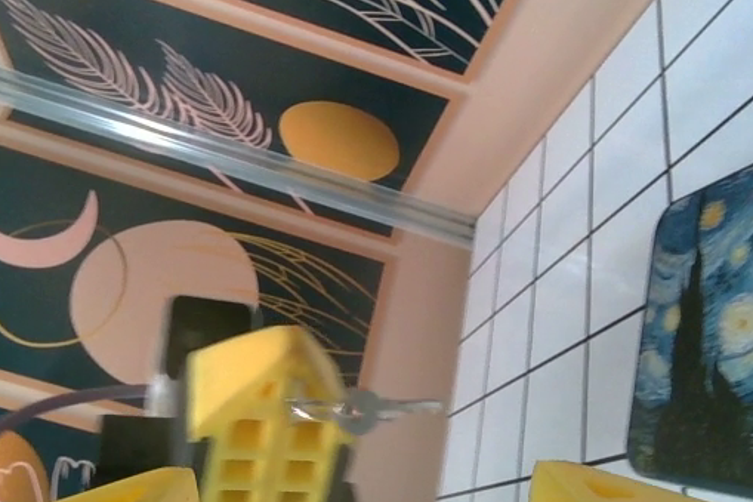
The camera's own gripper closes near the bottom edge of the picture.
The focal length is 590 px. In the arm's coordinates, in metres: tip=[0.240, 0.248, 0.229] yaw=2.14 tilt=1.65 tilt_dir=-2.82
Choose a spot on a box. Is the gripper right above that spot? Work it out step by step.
Box: pixel (735, 347)
Going straight down, the gripper lands: right of the picture
Gap right in the picture ~ 0.026 m, ignoring height (the point only appears left of the landing spot because of the viewpoint)
Gap up in the picture ~ 0.121 m
Picture right, in the arm's axes = (cos(yaw), sin(yaw)) = (cos(2.14), sin(2.14)) = (-0.539, 0.842)
Picture up, in the arm's axes = (-sin(yaw), cos(yaw)) = (-0.842, -0.539)
Move = gap right * picture right + gap up * picture up = 0.026 * (-0.539, 0.842) + 0.121 * (-0.842, -0.539) = (-0.116, -0.043) m
Target = tip + move = (0.240, 0.248) + (-0.116, -0.043) = (0.124, 0.205) m
Length of the move = sqrt((-0.116)**2 + (-0.043)**2) = 0.124 m
Lined up (within 0.02 m)? 0.124 >= 0.02, so no
